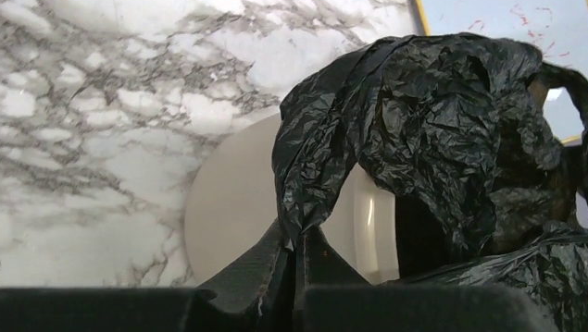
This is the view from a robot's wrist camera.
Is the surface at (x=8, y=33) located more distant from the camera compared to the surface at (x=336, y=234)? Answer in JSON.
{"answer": true}

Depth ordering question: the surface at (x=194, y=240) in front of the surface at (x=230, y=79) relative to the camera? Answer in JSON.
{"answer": true}

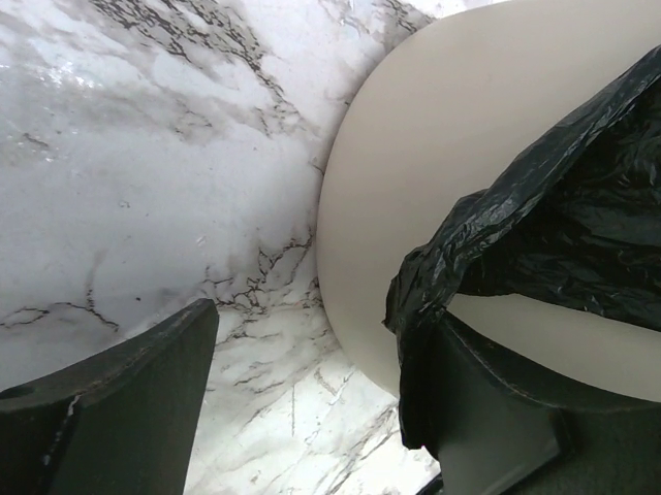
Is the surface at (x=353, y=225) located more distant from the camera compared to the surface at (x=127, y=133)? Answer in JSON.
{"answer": true}

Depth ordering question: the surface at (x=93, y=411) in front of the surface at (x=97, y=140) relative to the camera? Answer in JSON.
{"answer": true}

